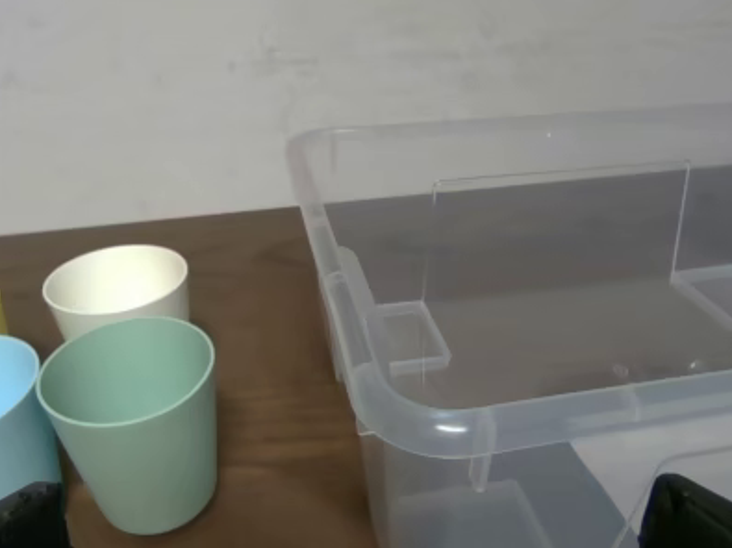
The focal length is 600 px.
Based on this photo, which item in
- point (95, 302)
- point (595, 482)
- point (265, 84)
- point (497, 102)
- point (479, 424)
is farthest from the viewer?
point (497, 102)

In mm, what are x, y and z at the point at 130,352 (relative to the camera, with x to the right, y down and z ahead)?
(-119, 40, 297)

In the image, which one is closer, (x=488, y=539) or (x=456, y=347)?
(x=488, y=539)

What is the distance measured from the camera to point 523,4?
0.564 m

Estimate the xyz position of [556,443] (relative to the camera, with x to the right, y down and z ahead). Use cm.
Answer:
(5.6, 5.0, 17.7)

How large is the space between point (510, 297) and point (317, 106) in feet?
0.856

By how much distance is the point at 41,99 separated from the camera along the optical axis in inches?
20.62

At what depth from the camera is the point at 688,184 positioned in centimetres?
45.9

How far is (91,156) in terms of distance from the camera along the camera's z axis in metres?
0.556

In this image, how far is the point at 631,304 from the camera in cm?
44.9

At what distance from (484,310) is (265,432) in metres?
0.187

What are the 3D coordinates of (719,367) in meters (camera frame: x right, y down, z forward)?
(0.224, 0.060, 0.386)

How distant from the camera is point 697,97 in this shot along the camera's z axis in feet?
2.108

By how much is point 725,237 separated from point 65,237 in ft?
1.890

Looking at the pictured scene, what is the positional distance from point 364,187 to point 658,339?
0.224m

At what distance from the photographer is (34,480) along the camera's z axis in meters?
0.261

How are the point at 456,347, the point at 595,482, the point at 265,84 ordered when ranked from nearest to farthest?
the point at 595,482 < the point at 456,347 < the point at 265,84

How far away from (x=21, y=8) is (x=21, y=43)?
0.028 metres

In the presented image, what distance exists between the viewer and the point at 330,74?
1.842 ft

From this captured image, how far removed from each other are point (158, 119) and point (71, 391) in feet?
1.137

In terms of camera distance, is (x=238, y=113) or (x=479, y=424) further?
(x=238, y=113)

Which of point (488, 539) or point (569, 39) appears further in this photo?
point (569, 39)

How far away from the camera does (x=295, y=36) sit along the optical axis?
539 mm
